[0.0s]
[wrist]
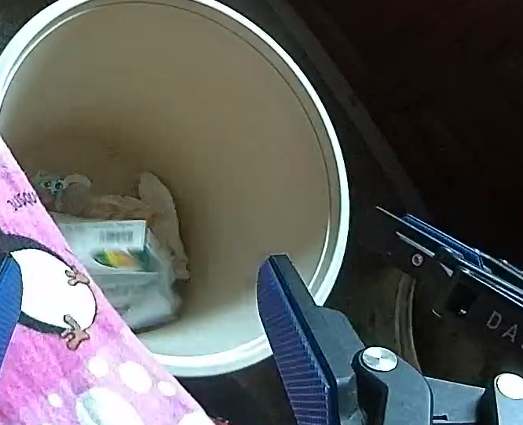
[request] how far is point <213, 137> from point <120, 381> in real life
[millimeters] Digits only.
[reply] 325
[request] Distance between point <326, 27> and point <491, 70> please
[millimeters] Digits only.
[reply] 373
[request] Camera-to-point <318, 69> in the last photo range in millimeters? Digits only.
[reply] 1058
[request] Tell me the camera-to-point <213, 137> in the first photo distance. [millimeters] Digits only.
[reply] 452
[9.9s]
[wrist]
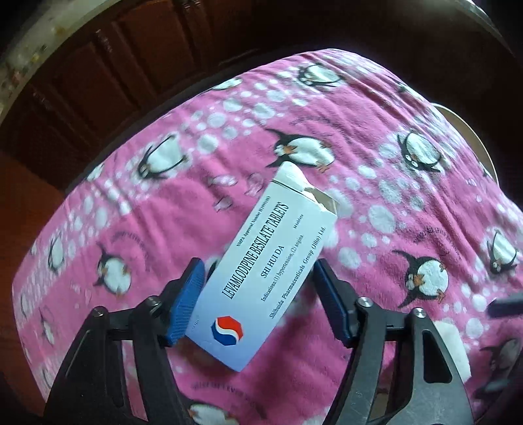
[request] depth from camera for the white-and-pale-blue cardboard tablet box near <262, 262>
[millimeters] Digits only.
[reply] 106
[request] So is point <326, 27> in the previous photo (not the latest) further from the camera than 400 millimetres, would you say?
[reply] Yes.
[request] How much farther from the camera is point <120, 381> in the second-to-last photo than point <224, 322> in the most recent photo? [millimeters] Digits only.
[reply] 55
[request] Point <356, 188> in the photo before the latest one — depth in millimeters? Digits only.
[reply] 1026
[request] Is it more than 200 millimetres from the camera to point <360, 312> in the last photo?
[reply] No.
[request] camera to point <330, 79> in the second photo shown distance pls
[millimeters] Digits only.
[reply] 178
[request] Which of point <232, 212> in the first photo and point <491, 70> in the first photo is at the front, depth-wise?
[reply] point <232, 212> in the first photo
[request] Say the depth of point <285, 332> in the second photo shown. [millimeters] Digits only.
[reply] 108
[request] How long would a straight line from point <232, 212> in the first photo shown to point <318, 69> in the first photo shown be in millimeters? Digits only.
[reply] 685
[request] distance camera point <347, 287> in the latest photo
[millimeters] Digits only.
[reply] 86
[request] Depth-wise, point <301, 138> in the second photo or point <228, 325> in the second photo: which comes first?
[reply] point <228, 325> in the second photo
